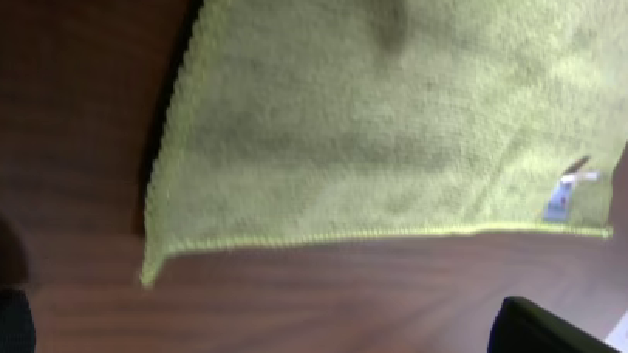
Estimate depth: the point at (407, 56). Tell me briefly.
The point at (407, 56) is at a depth of 14.1cm.
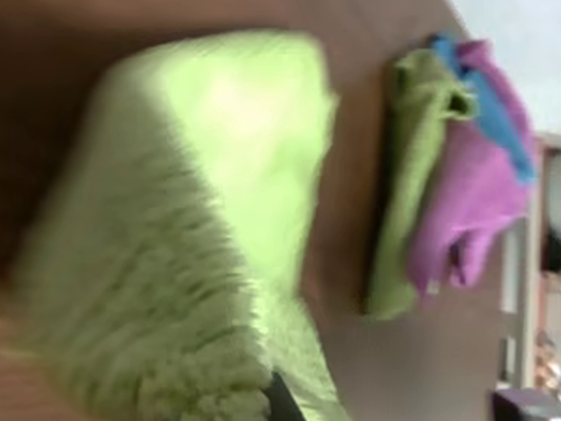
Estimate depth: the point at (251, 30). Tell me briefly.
The point at (251, 30) is at a depth of 33.1cm.
